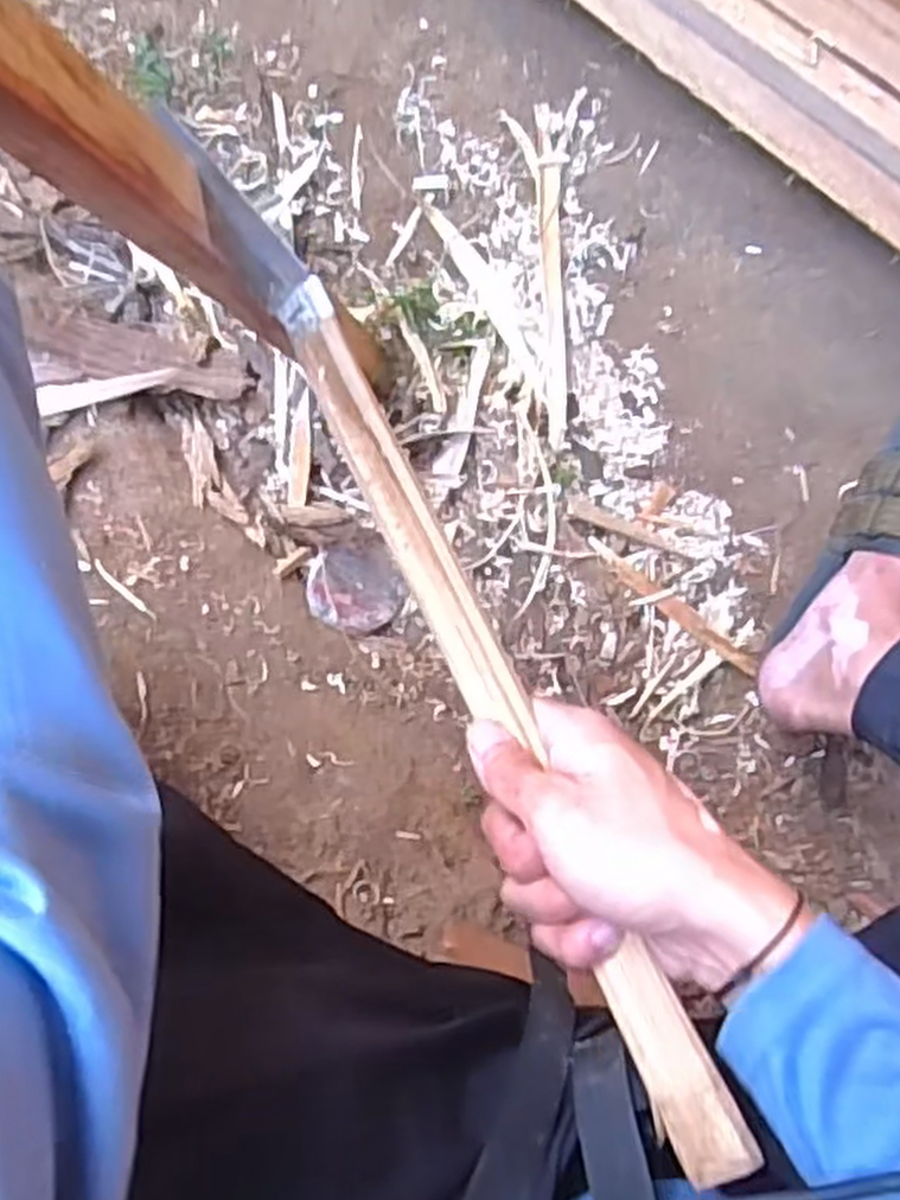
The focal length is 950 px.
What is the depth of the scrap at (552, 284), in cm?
72.6
